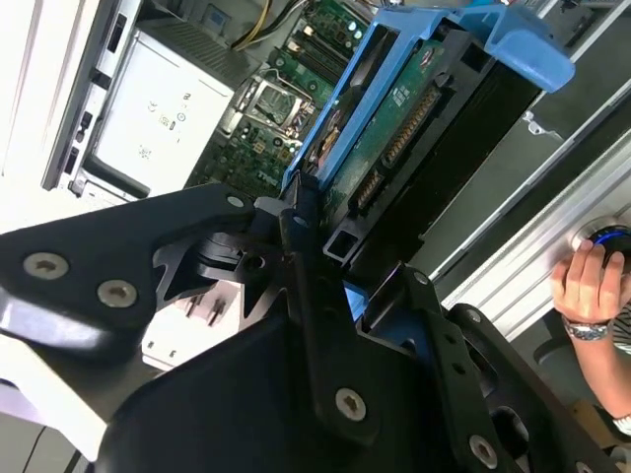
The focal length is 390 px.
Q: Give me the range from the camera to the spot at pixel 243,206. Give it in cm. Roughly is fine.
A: 11 centimeters
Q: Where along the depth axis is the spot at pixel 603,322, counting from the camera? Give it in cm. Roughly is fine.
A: 57 centimeters
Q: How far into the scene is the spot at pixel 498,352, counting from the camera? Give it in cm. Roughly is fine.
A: 10 centimeters
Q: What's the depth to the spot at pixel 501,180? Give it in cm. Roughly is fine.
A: 37 centimeters
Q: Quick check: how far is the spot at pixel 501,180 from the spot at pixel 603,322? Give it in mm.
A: 364 millimeters
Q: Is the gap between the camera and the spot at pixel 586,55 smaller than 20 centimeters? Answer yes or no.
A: No
